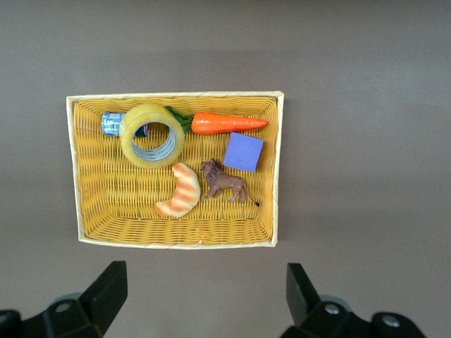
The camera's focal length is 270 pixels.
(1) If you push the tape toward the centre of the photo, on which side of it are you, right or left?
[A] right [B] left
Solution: B
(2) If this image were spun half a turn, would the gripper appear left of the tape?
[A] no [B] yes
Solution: B
